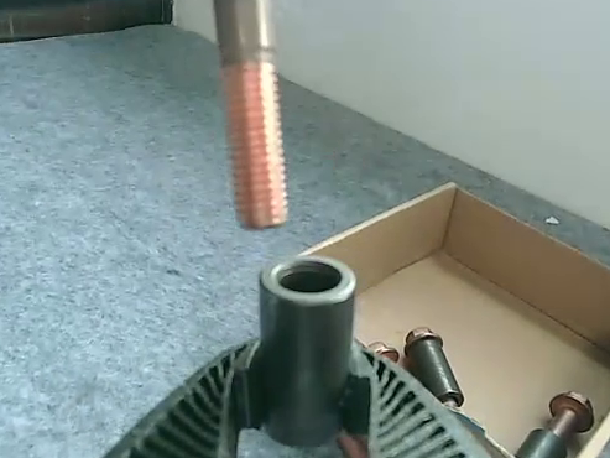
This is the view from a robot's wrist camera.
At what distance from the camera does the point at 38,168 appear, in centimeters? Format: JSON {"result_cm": 41.4}
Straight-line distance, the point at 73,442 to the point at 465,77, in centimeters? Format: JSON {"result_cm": 40.7}
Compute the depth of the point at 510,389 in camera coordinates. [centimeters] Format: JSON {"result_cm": 28.3}
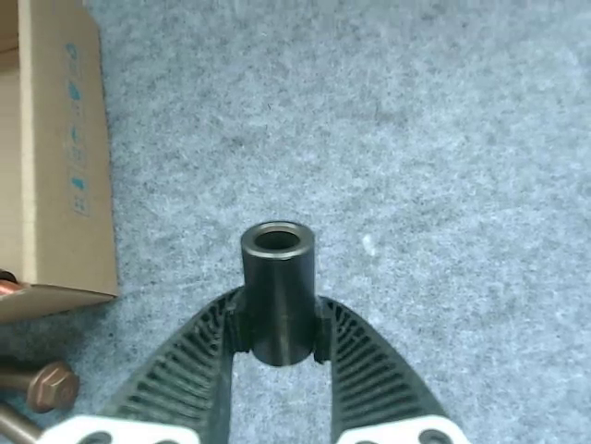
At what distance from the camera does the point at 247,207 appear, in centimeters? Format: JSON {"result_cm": 18.9}
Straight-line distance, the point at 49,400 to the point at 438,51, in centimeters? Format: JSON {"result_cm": 22.5}
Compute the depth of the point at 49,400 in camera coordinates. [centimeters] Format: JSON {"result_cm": 16.5}
